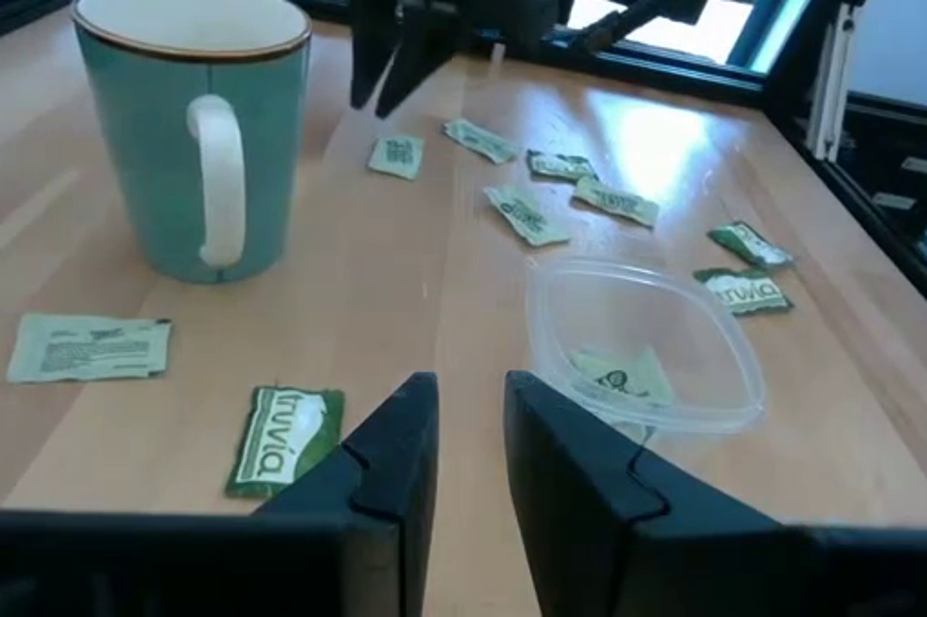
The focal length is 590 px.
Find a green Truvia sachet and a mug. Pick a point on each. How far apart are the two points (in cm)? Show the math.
Green Truvia sachet: at (294, 416), depth ≈ 24.0 cm
Mug: at (195, 44), depth ≈ 22.0 cm
Offset across the image ≈ 14.8 cm
Depth offset = 24.0 − 22.0 = 2.0 cm
Straight-line distance = √(offset across the image² + depth offset²) = √(14.8² + 2.0²) = 14.9 cm
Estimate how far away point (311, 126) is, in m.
0.441
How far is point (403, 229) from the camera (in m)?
0.357
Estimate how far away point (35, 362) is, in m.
0.241
